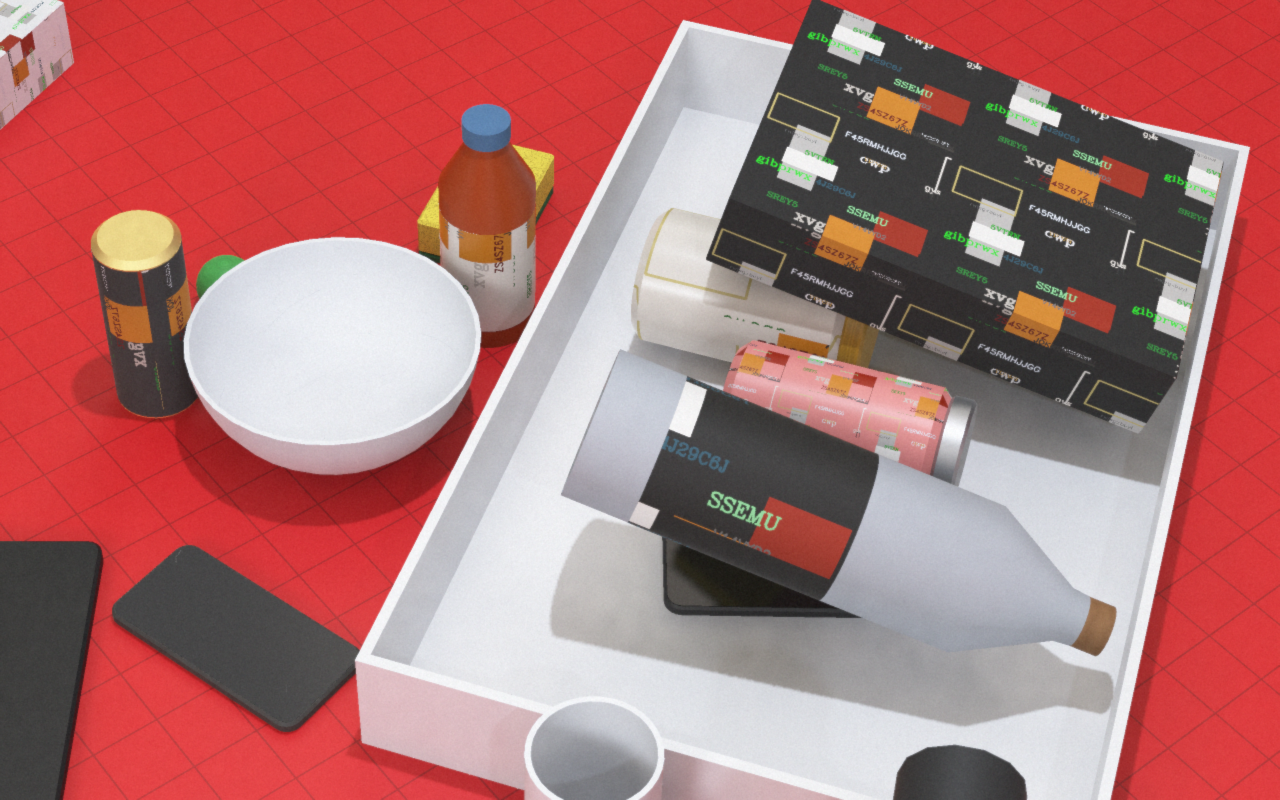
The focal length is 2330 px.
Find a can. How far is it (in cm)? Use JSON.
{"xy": [145, 311], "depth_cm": 139.4}
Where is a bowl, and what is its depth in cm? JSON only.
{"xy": [333, 353], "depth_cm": 150.1}
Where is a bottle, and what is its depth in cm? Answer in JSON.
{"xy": [822, 516], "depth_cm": 125.8}
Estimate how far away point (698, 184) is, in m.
1.636
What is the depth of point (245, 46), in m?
1.730
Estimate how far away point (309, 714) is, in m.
1.307
